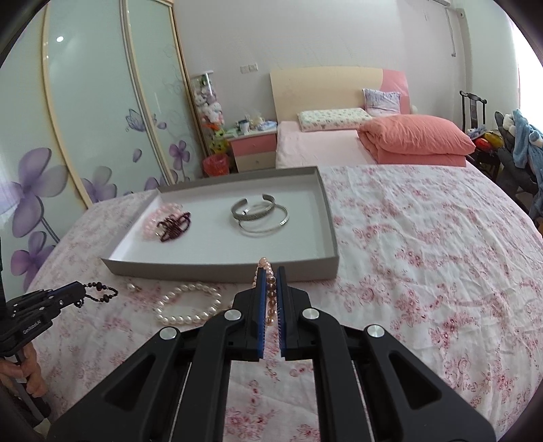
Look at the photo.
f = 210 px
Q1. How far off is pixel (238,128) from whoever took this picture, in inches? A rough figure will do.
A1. Looks like 78 inches.

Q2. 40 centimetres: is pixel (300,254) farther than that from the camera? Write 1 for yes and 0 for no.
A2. 0

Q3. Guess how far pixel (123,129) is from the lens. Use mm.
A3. Roughly 1046 millimetres.

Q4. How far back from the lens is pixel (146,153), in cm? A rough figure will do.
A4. Approximately 131 centimetres.

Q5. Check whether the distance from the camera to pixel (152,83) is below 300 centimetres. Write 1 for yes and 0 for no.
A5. 1

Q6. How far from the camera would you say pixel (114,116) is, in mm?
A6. It's roughly 939 millimetres from the lens.

